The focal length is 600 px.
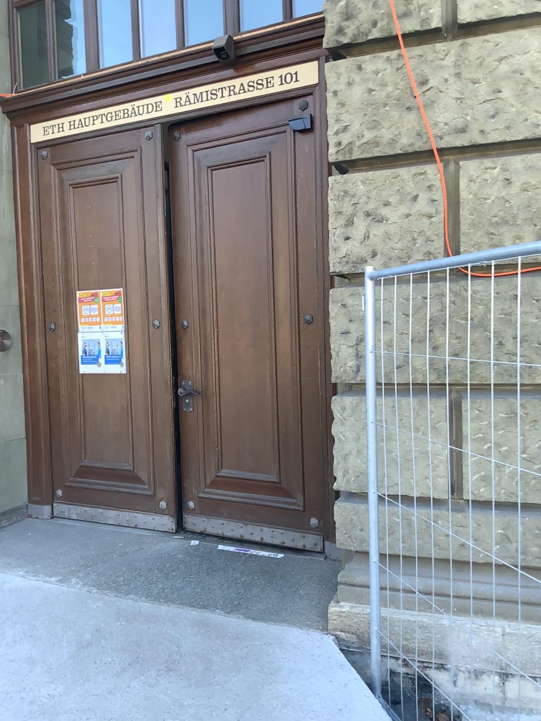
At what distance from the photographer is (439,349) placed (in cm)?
255

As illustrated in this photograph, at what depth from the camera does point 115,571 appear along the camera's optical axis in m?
3.49

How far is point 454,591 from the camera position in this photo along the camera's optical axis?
2.64 meters

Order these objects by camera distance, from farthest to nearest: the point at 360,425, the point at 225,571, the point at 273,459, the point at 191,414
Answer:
the point at 191,414 > the point at 273,459 > the point at 225,571 > the point at 360,425

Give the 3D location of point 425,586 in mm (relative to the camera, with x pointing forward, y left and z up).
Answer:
(2654, -693, -1036)

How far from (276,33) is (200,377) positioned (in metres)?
2.19

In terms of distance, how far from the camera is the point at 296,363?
12.2 feet

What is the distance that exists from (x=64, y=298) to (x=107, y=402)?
84 centimetres

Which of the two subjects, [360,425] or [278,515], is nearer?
[360,425]

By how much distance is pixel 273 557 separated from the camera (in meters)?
3.64

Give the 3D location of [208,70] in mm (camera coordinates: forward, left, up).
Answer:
(3797, 386, 1794)

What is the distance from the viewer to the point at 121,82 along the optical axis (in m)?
4.10

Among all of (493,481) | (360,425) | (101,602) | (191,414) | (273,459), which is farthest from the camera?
(191,414)

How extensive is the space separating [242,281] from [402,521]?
1.87 m

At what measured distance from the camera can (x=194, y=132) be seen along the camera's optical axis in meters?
3.97

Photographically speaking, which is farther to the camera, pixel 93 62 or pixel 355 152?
pixel 93 62

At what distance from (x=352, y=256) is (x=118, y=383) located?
2282 mm

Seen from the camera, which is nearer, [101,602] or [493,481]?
[493,481]

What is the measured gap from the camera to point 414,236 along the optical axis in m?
2.63

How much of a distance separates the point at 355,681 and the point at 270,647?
1.40 feet

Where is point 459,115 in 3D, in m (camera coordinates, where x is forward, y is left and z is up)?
(2.55, -0.81, 1.01)

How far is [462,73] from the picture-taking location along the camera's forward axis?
2.54 metres

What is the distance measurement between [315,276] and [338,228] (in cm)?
92
